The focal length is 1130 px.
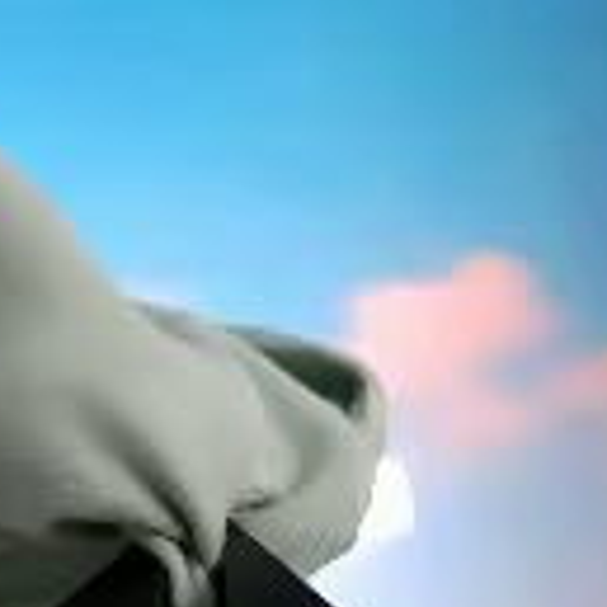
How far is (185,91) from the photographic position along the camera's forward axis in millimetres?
497

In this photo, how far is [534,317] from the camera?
521 millimetres

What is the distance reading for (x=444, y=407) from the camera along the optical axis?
0.489m

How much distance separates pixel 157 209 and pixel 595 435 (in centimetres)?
22.1

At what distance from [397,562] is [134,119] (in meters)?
0.214

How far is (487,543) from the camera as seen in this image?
0.477 metres

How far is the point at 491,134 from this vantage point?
0.561m

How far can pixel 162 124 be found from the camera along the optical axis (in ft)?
1.592

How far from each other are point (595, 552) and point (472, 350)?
0.104m

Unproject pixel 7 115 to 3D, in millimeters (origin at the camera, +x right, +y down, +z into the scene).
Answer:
(-120, -77, 455)

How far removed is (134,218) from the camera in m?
0.460

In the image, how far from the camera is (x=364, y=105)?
53.6 centimetres

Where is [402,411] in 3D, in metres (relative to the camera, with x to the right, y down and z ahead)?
(0.041, 0.046, 0.480)

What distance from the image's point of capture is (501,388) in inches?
19.90

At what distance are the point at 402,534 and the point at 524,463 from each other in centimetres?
7.3

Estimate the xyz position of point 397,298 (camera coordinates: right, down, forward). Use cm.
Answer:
(4.1, -0.2, 50.1)

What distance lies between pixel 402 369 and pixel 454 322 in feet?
0.119

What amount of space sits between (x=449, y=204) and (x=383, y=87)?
0.211ft
